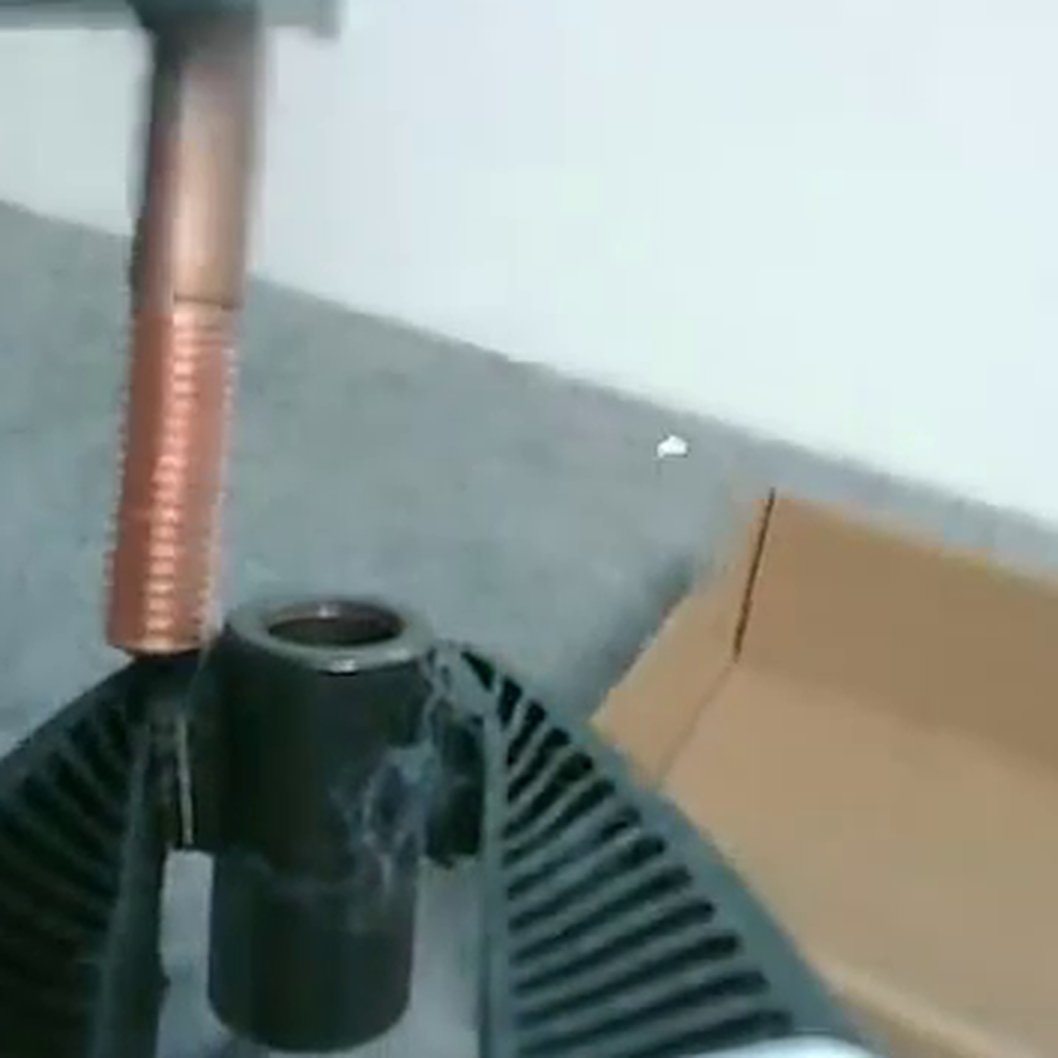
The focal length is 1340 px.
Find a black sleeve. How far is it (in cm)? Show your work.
Location: (312, 841)
Edge pixels: (328, 599), (328, 1050)
Size in the image = 1050 - 599 = 451 px
Actual size ≈ 3.8 cm
Distance from the camera = focal length · actual size / size in the image = 1340 · 3.8 / 451 = 11.3 cm
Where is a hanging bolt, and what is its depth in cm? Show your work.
Location: (177, 396)
Edge pixels: (154, 651), (212, 12)
Size in the image = √((212 - 154)² + (651 - 12)²) = 642 px
Actual size ≈ 5.5 cm
Distance from the camera = focal length · actual size / size in the image = 1340 · 5.5 / 642 = 11.5 cm
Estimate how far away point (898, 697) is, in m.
0.344
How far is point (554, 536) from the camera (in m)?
0.417
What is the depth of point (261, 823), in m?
0.112
